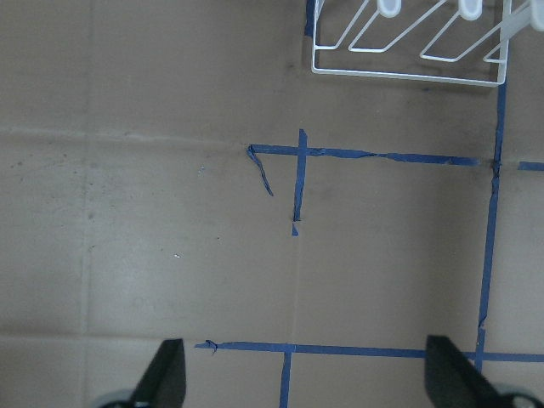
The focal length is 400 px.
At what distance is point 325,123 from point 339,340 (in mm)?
264

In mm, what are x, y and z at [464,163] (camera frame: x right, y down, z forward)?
(231, -49, 478)

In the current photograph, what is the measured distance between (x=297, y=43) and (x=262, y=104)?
0.272ft

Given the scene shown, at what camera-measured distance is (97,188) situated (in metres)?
0.465

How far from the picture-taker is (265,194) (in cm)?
47.2

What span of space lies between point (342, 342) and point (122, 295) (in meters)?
0.272

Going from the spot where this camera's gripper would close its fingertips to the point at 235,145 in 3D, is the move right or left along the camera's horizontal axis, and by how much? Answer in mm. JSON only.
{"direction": "left", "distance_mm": 58}

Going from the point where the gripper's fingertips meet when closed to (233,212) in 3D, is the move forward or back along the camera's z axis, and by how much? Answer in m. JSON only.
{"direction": "forward", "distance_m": 0.312}

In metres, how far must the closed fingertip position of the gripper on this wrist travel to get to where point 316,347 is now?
0.347

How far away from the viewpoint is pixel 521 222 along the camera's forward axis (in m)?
0.484

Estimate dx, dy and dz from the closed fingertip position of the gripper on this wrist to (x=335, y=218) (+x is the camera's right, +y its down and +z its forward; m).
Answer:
(0.062, -0.041, 0.316)

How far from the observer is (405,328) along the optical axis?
19.15 inches

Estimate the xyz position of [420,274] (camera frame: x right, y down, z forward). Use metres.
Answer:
(0.179, 0.087, 0.483)

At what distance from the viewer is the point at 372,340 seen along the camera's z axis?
0.486m

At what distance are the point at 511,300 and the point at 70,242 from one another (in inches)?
21.30

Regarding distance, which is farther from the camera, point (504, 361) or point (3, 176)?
point (504, 361)

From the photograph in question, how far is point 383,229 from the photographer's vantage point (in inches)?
18.86

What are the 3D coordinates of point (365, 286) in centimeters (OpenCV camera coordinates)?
(11.2, 10.1, 48.2)

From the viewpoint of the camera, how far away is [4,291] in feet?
1.534

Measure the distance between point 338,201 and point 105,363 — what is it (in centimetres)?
34.2

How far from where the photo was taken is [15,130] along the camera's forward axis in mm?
457

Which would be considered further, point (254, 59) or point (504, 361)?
point (504, 361)

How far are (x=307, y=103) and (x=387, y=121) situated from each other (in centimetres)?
9.8

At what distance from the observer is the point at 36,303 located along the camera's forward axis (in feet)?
1.541
